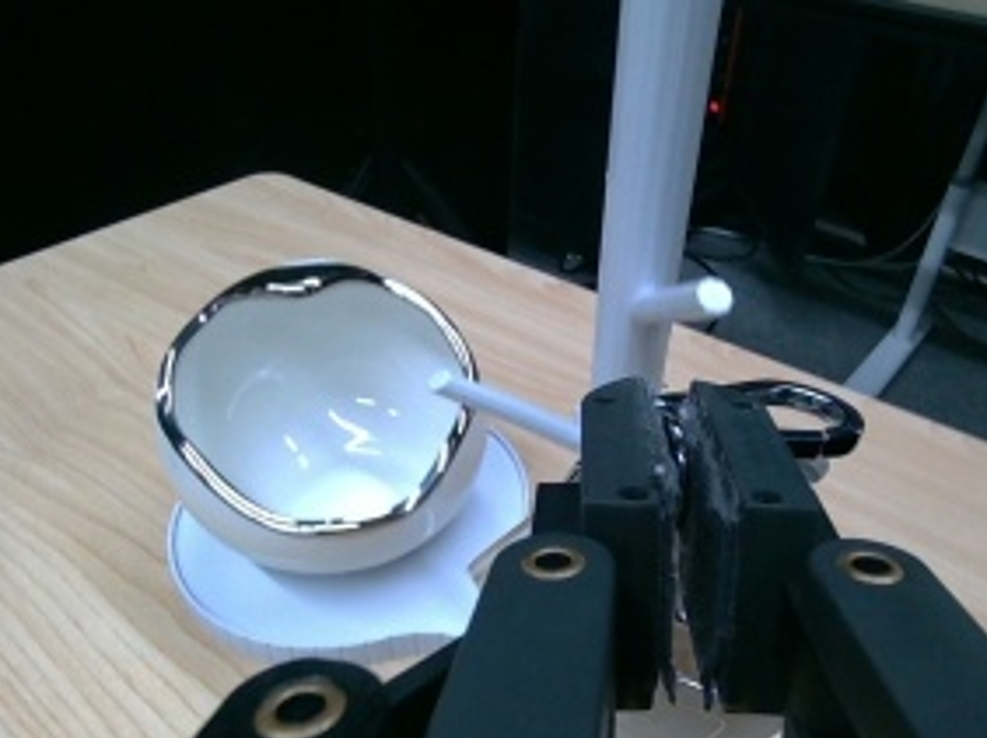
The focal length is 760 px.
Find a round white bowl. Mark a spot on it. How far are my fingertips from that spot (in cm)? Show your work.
Where the fingertips would meet: at (664, 463), depth ≈ 11.2 cm
Round white bowl: at (320, 452), depth ≈ 36.4 cm
Ahead = object depth - fingertip depth = 36.4 - 11.2 = 25.2 cm
Right of the fingertips ≈ -14.5 cm
Down from the fingertips ≈ 1.0 cm
Total distance = √(ahead² + right² + down²) = √(25.2² + (-14.5)² + 1.0²) = 29.1 cm
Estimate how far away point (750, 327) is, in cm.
176.9
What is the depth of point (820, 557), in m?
0.074
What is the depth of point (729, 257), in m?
2.023
